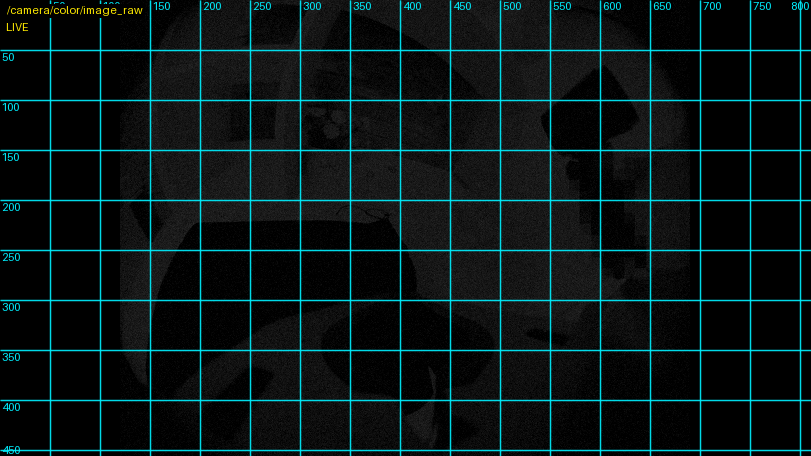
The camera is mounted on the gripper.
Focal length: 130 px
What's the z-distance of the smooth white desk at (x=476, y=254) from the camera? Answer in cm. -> 29.5 cm
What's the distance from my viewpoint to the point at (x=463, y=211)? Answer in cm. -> 48.6 cm
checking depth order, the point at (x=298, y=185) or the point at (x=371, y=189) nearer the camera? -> the point at (x=298, y=185)
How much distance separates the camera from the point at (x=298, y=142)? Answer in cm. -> 22.3 cm
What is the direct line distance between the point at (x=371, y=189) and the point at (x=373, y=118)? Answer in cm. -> 30.5 cm
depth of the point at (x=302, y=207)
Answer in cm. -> 21.3 cm
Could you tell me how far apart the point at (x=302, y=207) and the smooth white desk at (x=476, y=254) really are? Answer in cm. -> 38.5 cm
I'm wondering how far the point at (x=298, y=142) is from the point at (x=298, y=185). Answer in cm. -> 9.8 cm
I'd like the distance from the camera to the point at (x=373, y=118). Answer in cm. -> 41.2 cm
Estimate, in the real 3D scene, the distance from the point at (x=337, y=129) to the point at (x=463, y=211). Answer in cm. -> 47.4 cm
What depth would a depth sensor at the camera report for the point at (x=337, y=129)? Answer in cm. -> 24.7 cm
